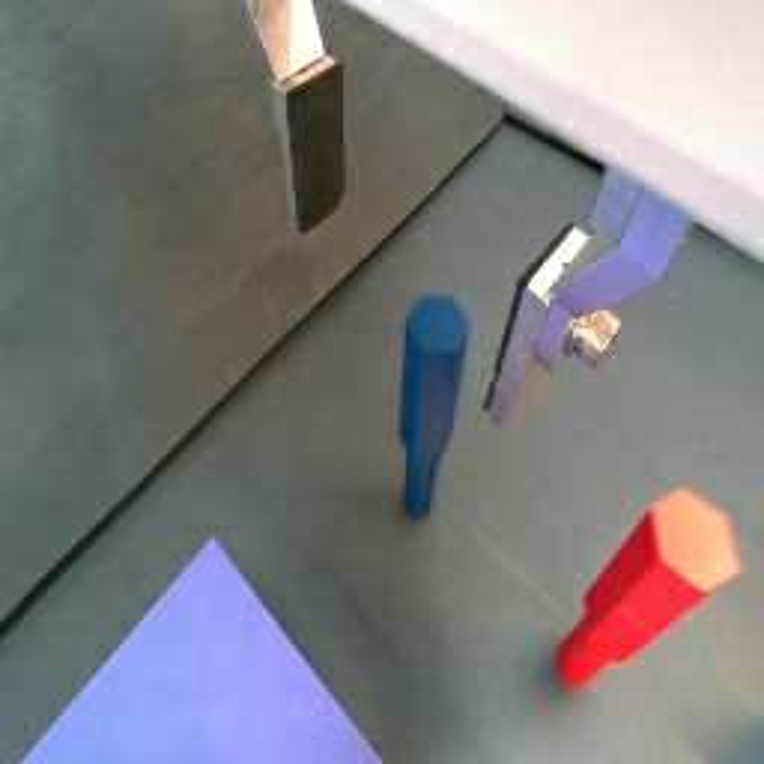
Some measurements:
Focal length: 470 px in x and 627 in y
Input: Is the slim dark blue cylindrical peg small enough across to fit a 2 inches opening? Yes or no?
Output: Yes.
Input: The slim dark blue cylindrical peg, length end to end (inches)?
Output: 3.8 inches.
